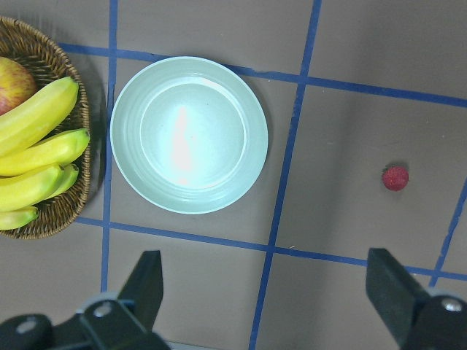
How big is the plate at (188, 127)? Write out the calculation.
Real size ≈ 19.6 cm
Opposite edges: (110, 135), (267, 135)
Size in the image = 267 − 110 = 157 px
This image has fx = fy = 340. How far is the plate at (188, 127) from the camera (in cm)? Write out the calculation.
Depth = focal length × real size / size in the image = 340 × 19.6 / 157 = 42.4 cm
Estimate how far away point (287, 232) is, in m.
0.481
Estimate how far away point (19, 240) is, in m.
0.507
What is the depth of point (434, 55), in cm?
40.5
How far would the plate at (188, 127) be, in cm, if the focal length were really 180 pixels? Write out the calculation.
Depth = focal length × real size / size in the image = 180 × 19.6 / 157 = 22.5 cm
